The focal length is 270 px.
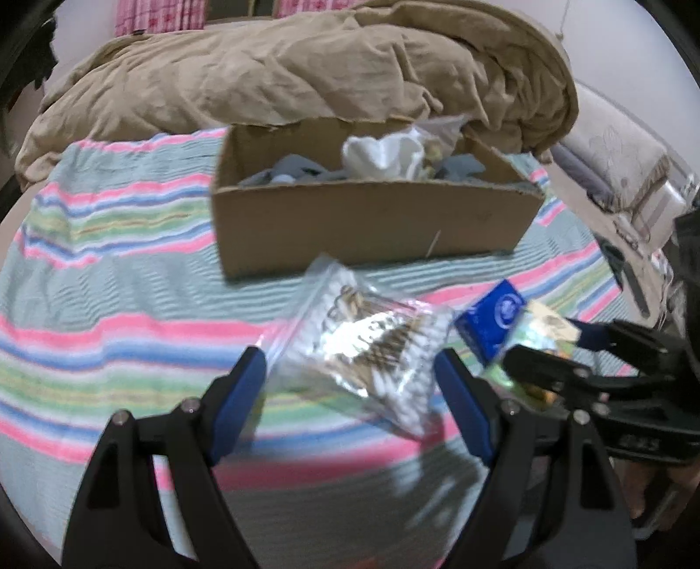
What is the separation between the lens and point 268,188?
11.7 centimetres

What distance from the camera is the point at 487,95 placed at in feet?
1.14

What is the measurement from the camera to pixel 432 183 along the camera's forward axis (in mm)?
138

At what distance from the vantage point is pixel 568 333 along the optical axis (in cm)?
12.4

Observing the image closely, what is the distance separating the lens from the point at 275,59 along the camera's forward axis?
0.28 meters

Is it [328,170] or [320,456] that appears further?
[328,170]

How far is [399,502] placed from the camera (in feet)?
0.31

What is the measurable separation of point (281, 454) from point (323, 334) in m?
0.06

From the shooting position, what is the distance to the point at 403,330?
128 mm

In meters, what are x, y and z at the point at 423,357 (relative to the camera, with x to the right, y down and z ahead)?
(0.036, 0.036, 0.122)

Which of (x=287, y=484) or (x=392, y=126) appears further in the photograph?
(x=392, y=126)

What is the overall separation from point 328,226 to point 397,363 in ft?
0.27

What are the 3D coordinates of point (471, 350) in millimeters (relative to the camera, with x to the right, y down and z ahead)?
(79, 43, 156)

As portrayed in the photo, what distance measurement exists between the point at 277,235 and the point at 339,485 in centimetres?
13.1

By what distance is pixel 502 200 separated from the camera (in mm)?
163

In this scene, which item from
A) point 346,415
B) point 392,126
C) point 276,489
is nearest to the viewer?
point 276,489

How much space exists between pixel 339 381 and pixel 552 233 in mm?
405
